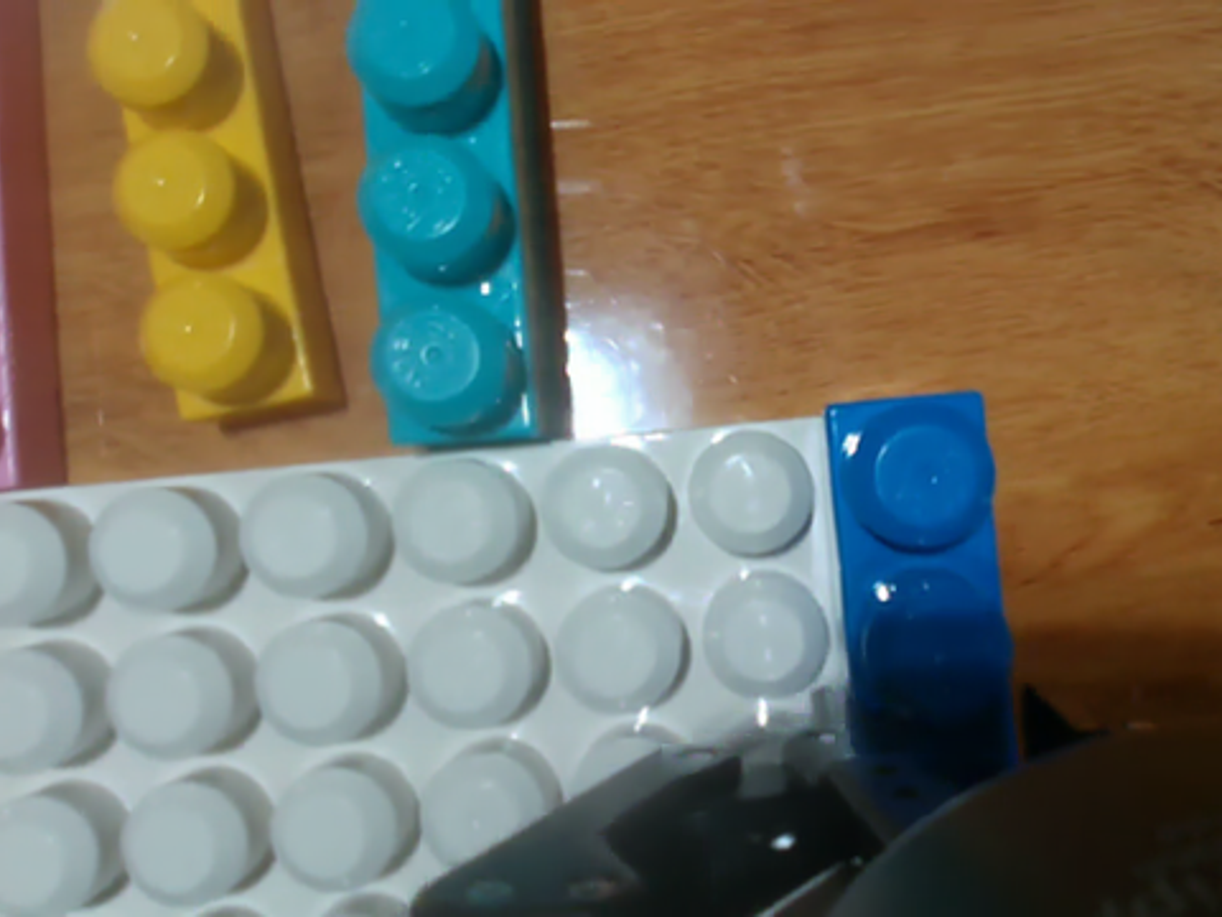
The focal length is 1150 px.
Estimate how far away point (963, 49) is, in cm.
28.6
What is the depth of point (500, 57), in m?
0.247
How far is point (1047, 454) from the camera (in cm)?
28.2
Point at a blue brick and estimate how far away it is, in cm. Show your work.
Pixel: (912, 457)
Opposite edges: (843, 598), (998, 585)
Apparent span = √((998 - 843)² + (598 - 585)²) = 156 px
Physical span ≈ 2.8 cm
Distance = focal length × physical span / apparent span = 1150 × 2.8 / 156 = 20.6 cm
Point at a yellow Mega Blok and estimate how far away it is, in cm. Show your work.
Pixel: (182, 52)
Opposite edges: (122, 221), (302, 186)
Apparent span = √((302 - 122)² + (221 - 186)²) = 183 px
Physical span ≈ 4.3 cm
Distance = focal length × physical span / apparent span = 1150 × 4.3 / 183 = 27.0 cm
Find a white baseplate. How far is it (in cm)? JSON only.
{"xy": [561, 689], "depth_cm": 25.3}
